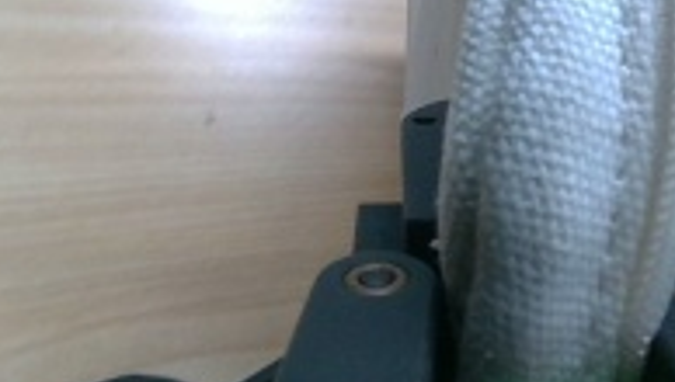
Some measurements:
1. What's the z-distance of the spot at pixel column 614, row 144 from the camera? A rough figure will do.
About 7 cm.
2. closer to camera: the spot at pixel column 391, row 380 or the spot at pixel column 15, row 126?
The spot at pixel column 391, row 380.
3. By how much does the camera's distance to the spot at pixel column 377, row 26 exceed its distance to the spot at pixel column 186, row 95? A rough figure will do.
About 5 cm.
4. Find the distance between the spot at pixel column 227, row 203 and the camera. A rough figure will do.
About 21 cm.
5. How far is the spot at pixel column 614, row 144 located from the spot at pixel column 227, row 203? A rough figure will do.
About 15 cm.
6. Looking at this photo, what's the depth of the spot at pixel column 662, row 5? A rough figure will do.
About 7 cm.
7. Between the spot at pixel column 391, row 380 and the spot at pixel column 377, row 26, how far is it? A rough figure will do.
About 24 cm.
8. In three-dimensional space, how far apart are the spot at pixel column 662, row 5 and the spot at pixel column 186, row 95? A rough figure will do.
About 18 cm.
